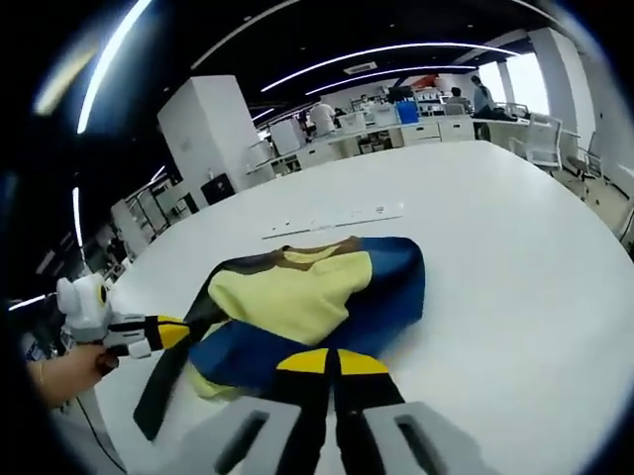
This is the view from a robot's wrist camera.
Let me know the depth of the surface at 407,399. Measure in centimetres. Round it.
Approx. 12 cm
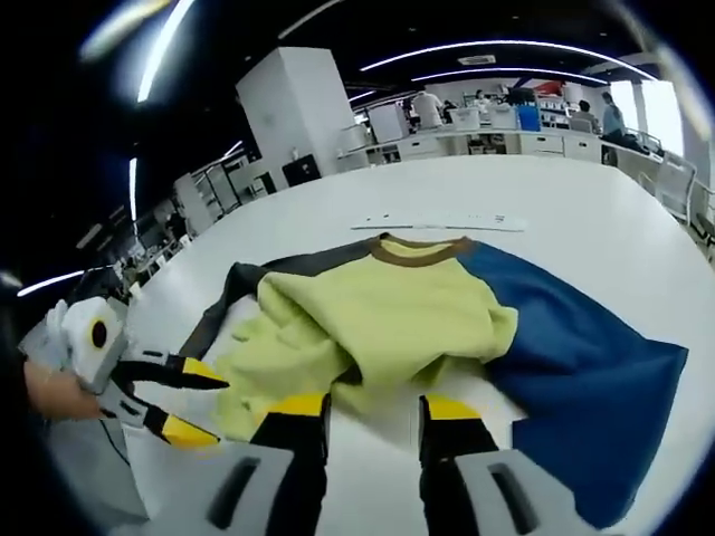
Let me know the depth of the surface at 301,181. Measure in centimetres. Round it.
Approx. 244 cm
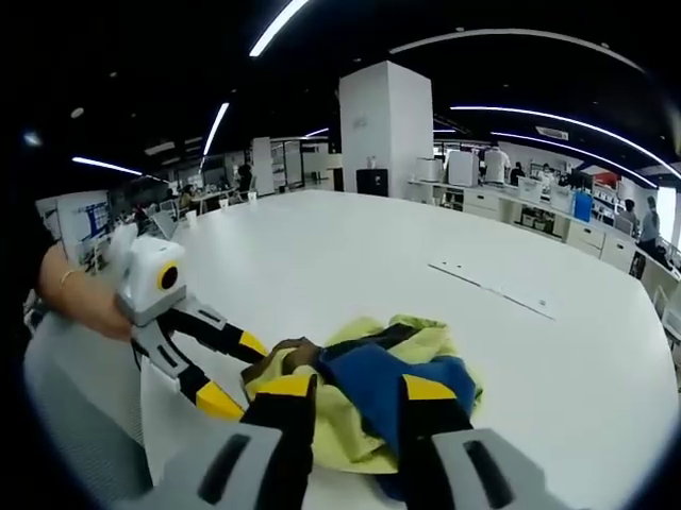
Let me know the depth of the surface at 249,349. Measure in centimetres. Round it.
Approx. 20 cm
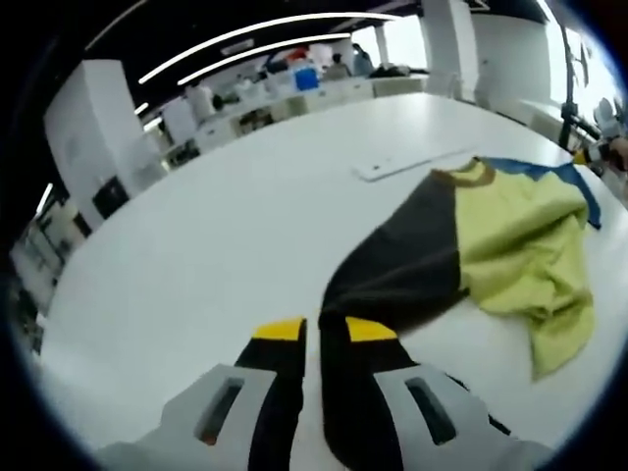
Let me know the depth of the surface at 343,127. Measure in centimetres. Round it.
Approx. 51 cm
